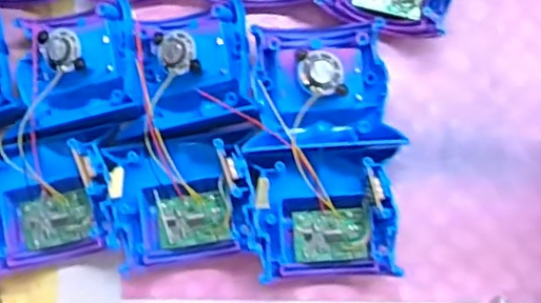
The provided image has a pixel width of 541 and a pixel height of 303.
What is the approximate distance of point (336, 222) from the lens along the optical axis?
1.265 ft

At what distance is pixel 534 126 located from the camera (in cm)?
41.3

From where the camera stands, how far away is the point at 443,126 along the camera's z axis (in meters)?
0.415

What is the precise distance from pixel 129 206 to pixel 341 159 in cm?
13.2

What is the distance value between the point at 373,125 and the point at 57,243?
20.6 centimetres

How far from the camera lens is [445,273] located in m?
0.404

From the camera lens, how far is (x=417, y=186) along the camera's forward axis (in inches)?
16.07

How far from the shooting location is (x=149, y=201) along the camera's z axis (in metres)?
0.390

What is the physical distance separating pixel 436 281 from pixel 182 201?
0.165 metres

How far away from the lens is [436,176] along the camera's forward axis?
1.346ft

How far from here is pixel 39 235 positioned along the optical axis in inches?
15.39

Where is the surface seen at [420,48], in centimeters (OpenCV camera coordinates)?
(9.9, -6.8, 42.4)

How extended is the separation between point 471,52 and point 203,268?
224 millimetres

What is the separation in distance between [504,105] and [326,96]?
12.3 centimetres

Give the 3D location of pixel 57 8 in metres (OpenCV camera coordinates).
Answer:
(-0.147, -0.099, 0.442)

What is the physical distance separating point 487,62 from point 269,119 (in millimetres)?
151

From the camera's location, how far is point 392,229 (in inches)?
14.65

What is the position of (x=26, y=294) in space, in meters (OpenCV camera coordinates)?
(-0.155, 0.091, 0.409)
